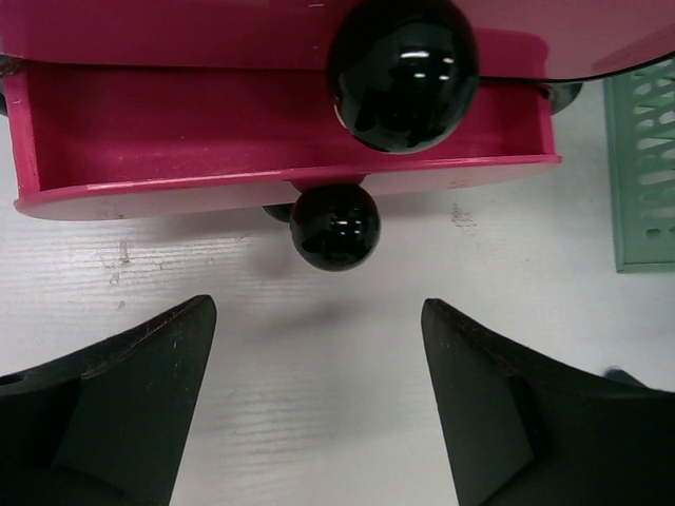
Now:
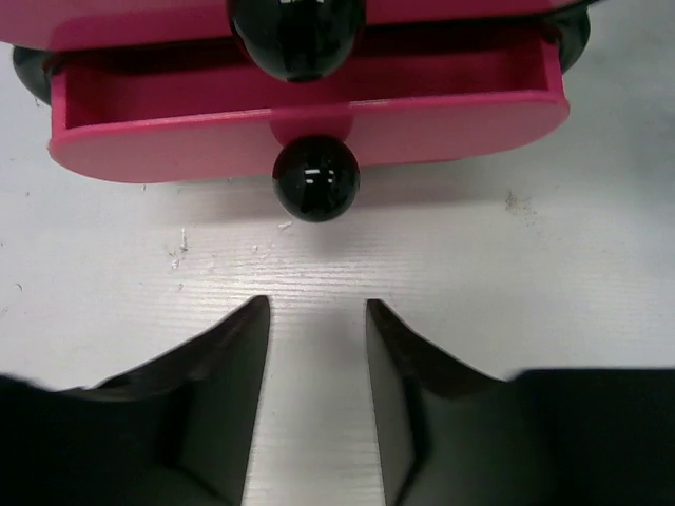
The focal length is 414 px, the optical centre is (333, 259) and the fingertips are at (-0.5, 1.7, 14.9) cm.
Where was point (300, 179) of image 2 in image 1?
[325, 227]
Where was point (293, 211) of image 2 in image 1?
[310, 255]
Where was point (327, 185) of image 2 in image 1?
[354, 235]
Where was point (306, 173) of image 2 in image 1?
[336, 224]
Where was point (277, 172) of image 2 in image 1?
[299, 218]
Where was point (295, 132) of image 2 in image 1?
[314, 182]
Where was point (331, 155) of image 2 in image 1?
[356, 206]
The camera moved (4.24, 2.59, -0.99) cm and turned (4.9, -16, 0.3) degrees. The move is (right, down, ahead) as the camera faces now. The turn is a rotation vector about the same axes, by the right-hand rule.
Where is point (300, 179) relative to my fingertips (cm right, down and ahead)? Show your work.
Same point in image 1: (325, 227)
Lens distortion: small
Corrected for the turn = (325, 227) rotated by (-4.9, 16, -0.3) degrees = (443, 262)
Shift in x = 443 - 300 = 143 px
Pixels from centre = 443 - 333 = 110 px
Depth = (focal length × move right - pixels from centre × move ahead) / shift = (414 × 4.24 - 110 × (-0.99)) / 143 = (1755.36 - (-108.9)) / 143 = 1864.26 / 143 = 13.0 cm
Right of the camera = (x - centre x) × depth / focal length = (300 - 333) × 13.0 / 414 = -1.0 cm
Down from the camera = (y - centre y) × depth / focal length = (179 - 259) × 13.0 / 414 = -2.5 cm
From the fingertips = (right, down, depth) - fingertips = (-1.0, -2.5, 13.0) - (-0.5, 1.7, 14.9) = (-0.5, -4.2, -1.9) cm
Between the fingers? no
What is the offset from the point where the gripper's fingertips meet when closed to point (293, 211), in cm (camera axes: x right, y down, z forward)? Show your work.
Same point in image 1: (310, 255)
Lens distortion: small
Corrected for the turn = (310, 255) rotated by (-4.9, 16, -0.3) degrees = (427, 291)
Shift in x = 427 - 293 = 134 px
Pixels from centre = 427 - 333 = 94 px
Depth = (focal length × move right - pixels from centre × move ahead) / shift = (414 × 4.24 - 94 × (-0.99)) / 134 = (1755.36 - (-93.06)) / 134 = 1848.42 / 134 = 13.8 cm
Right of the camera = (x - centre x) × depth / focal length = (293 - 333) × 13.8 / 414 = -1.3 cm
Down from the camera = (y - centre y) × depth / focal length = (211 - 259) × 13.8 / 414 = -1.6 cm
From the fingertips = (right, down, depth) - fingertips = (-1.3, -1.6, 13.8) - (-0.5, 1.7, 14.9) = (-0.8, -3.3, -1.1) cm
Between the fingers? no
